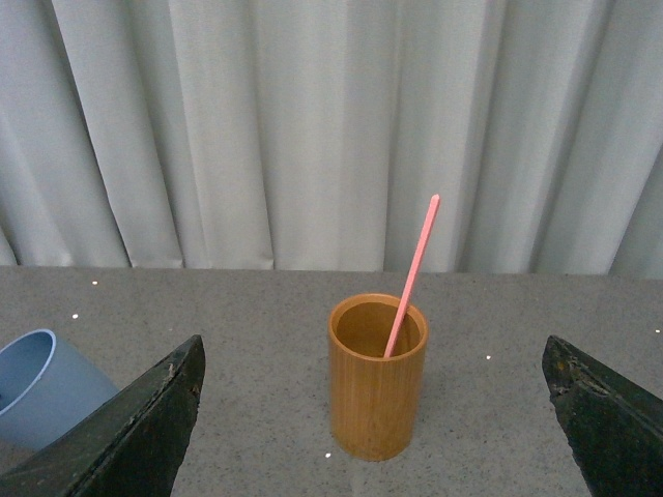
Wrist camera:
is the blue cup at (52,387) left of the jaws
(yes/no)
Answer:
yes
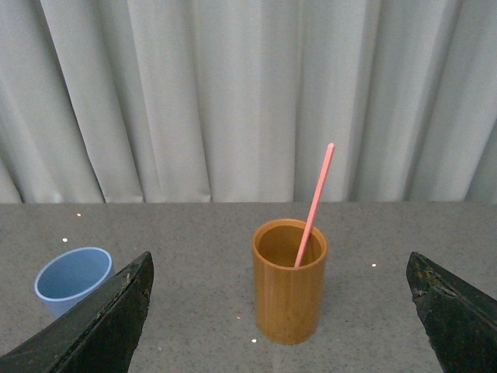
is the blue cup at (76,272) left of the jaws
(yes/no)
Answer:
yes
